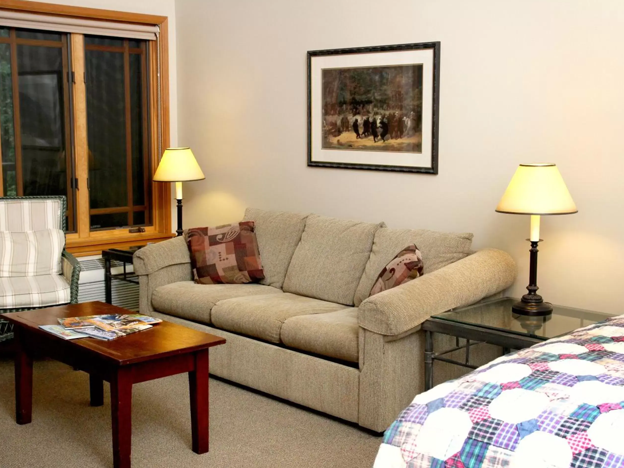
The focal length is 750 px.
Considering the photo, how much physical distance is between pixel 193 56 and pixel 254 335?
8.17ft

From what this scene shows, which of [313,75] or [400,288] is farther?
[313,75]

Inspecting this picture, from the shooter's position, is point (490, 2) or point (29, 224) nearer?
point (490, 2)

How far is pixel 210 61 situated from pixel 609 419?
14.4ft

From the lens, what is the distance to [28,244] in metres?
4.62

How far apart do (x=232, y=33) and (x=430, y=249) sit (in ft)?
7.59

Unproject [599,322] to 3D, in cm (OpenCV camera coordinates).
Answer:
(111, 34, 288)

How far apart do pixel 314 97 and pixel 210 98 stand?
3.41 feet

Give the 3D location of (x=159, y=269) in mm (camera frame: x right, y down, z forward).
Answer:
(-913, 214, 4532)

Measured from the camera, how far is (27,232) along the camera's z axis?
4702mm

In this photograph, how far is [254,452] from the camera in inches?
124

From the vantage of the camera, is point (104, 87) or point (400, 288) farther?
point (104, 87)

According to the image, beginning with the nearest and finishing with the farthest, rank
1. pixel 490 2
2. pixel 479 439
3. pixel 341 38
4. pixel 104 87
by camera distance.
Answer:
pixel 479 439 < pixel 490 2 < pixel 341 38 < pixel 104 87

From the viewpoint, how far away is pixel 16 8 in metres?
4.80

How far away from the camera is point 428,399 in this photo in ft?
5.68

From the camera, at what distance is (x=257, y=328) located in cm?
384

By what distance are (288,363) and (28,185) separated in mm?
2482

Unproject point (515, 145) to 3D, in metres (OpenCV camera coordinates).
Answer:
(1.01, -0.44, 3.74)

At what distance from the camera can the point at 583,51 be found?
3.46 meters

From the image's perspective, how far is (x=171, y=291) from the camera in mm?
4397

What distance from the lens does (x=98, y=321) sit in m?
3.34

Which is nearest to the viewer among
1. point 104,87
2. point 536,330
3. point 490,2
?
point 536,330

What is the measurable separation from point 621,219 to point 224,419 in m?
2.05
